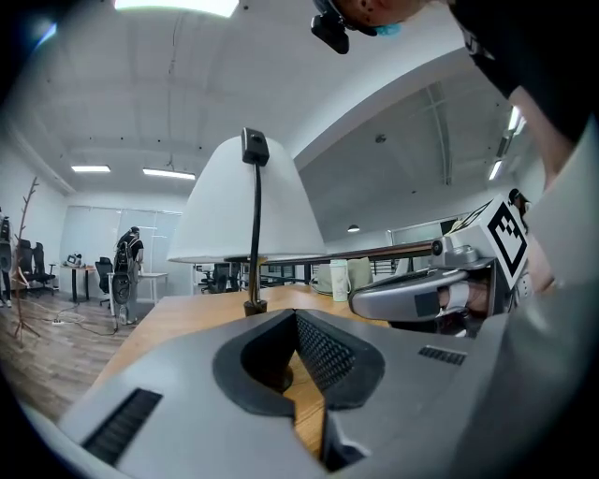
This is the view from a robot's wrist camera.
[request] How far is pixel column 310, row 269 from me, looking through this camera, in m? Digits only.
[reply] 1.3
